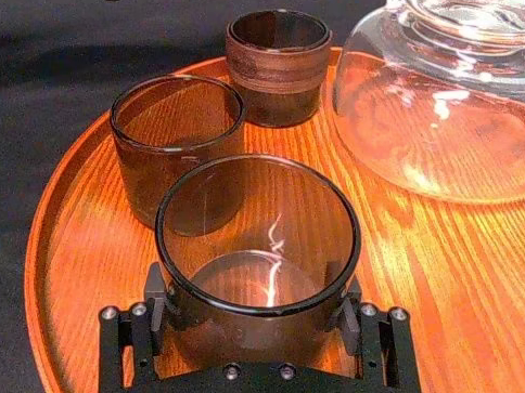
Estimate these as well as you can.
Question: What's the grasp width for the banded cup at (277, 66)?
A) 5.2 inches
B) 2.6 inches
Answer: B

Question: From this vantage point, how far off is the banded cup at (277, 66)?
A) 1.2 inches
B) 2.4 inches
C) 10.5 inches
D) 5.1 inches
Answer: C

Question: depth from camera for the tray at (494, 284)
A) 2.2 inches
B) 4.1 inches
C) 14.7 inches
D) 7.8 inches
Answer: D

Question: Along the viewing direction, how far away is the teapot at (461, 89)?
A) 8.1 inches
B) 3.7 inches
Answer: A

